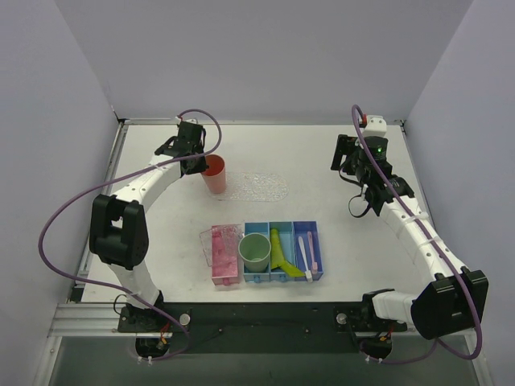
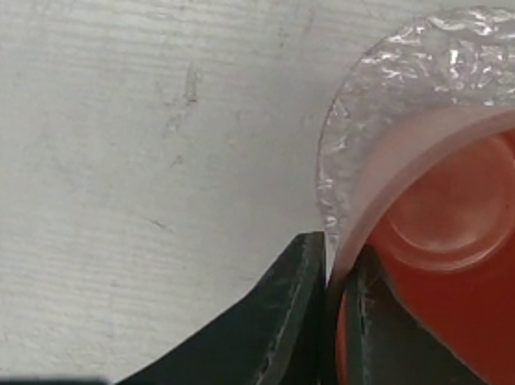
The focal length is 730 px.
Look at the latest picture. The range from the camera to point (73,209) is 266 mm.
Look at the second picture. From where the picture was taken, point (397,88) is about 251 mm away.
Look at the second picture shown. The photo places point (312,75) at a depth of 252 mm.
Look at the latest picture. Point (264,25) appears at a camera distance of 249 mm.
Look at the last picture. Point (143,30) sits 252 mm from the camera.
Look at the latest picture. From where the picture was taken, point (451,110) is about 243 mm away.
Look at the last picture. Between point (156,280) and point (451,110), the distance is 121 mm.
